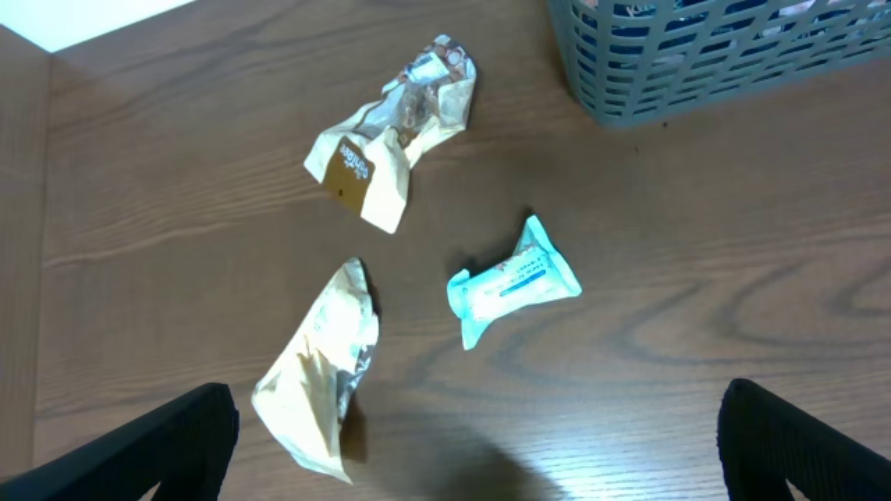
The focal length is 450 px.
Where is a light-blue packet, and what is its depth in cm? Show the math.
Position in the image: (533, 279)
Edge pixels: (452, 307), (559, 253)
Size in the image = √((559 − 452)² + (307 − 253)²) = 120 px
True size ≈ 11.4 cm
Depth = focal length × true size ÷ size in the image = 450 × 11.4 ÷ 120 = 42.8 cm
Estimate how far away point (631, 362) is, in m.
0.421
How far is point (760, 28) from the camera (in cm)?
30.5
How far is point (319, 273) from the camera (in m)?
0.509
